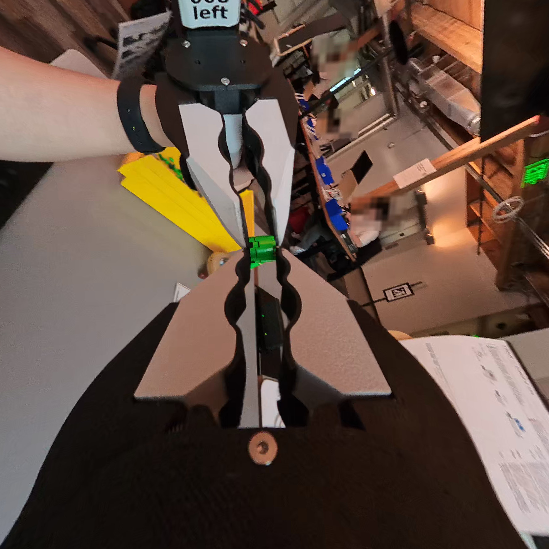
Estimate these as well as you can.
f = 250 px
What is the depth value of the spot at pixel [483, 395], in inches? About 18.0 inches.
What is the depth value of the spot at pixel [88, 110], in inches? About 8.5 inches.
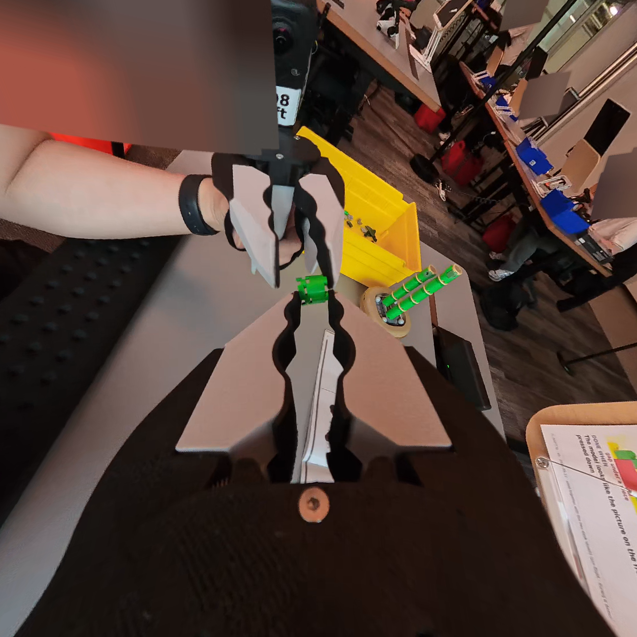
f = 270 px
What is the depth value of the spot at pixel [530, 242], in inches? About 90.5 inches.
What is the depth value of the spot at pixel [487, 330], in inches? About 84.7 inches.
